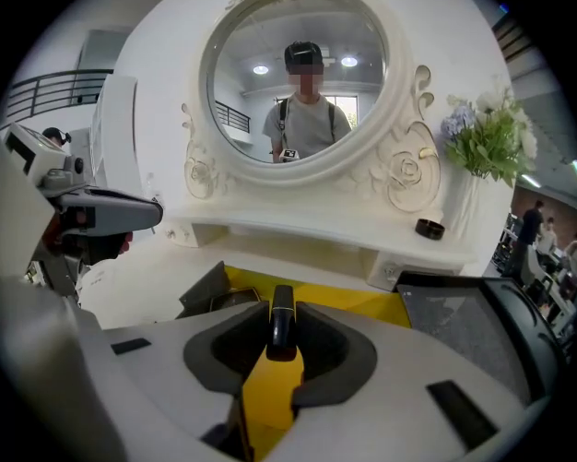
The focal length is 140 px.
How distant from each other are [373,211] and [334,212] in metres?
0.081

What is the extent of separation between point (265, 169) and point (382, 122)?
0.805ft

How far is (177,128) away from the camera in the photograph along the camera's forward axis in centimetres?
30.7

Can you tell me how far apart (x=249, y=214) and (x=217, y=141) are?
0.716 feet

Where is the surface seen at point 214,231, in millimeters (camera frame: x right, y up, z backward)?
(-207, -2, -360)

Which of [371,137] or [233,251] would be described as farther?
[233,251]

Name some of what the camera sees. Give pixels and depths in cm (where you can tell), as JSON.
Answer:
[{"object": "square black compact", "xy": [234, 299], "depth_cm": 16.1}, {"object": "small black jar", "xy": [430, 229]}, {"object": "yellow-lined box", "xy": [360, 304], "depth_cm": 14.1}, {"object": "slim black makeup tube", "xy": [281, 319]}]

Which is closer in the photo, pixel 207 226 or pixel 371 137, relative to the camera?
pixel 371 137

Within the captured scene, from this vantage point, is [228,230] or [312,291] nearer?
[312,291]

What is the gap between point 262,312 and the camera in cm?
9.5

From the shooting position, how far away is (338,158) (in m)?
0.234

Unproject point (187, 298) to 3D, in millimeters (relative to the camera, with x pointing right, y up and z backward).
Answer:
(-114, -76, -126)

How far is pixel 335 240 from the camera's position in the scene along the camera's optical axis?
183 millimetres

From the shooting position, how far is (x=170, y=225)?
30.6cm

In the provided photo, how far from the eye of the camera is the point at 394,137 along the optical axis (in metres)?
0.191

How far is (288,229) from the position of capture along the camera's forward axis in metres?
0.208

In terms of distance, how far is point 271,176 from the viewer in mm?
291

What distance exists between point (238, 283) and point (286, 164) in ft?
0.805
